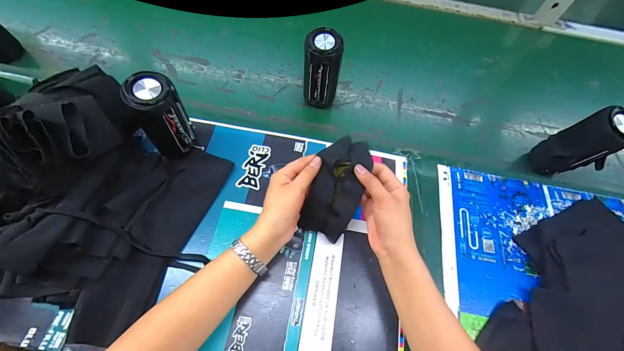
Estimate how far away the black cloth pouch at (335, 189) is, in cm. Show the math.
Edges: (366, 142), (330, 242)
Real span ≈ 15.6 cm
Apparent span = √((366 − 330)² + (242 − 142)²) = 106 px
Focal length ≈ 280 px
Distance = focal length × real span ÷ apparent span = 280 × 15.6 ÷ 106 = 41.2 cm
